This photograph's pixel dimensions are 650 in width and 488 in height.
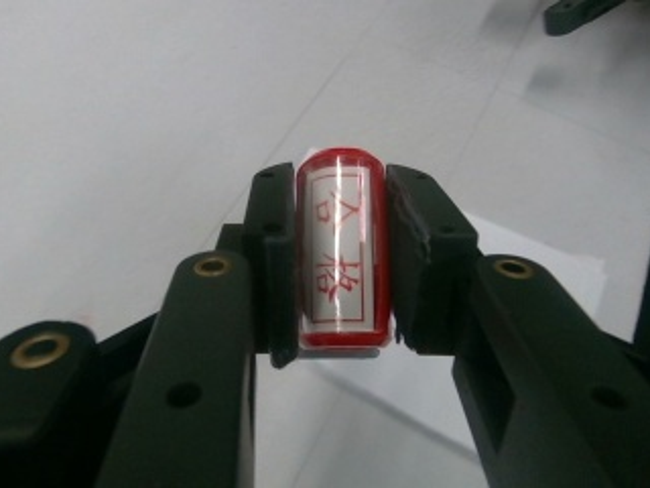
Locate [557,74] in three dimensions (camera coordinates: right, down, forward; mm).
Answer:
(151, -110, 290)

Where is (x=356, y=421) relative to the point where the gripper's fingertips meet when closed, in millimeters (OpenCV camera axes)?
(12, 79, 78)

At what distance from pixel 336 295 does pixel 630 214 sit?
0.220 metres

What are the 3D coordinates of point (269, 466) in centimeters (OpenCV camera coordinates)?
(-2.3, 9.0, 17.6)

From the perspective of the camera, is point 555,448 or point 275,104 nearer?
point 555,448

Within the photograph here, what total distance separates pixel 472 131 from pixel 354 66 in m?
0.084

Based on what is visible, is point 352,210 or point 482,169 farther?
point 482,169

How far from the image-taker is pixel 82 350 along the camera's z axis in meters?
0.060

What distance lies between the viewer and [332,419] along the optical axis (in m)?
0.186

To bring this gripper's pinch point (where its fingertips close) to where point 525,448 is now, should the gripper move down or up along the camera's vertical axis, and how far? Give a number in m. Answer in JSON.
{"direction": "down", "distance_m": 0.033}

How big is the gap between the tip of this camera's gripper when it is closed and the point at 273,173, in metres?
0.019

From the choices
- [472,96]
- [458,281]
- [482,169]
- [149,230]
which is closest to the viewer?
[458,281]

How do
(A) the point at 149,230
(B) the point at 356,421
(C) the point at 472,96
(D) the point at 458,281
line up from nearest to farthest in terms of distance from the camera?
(D) the point at 458,281, (B) the point at 356,421, (A) the point at 149,230, (C) the point at 472,96

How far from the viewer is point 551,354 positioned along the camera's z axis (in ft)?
0.199

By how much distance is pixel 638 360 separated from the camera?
70mm

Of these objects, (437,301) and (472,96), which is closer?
(437,301)

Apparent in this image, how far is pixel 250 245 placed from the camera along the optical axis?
0.085 meters

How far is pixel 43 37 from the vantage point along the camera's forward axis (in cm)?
27.1

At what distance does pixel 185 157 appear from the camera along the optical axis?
239 millimetres

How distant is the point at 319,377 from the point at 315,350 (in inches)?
3.82

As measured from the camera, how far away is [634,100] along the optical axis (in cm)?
28.5

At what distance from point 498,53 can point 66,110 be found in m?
0.272

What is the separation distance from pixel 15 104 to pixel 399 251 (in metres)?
0.259

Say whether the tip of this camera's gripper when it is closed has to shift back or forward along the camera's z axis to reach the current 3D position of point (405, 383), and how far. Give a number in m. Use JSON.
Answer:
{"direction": "forward", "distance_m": 0.082}

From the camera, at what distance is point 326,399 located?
0.189m

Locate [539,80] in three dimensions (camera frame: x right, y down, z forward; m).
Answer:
(0.137, -0.105, 0.286)

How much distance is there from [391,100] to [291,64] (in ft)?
0.218
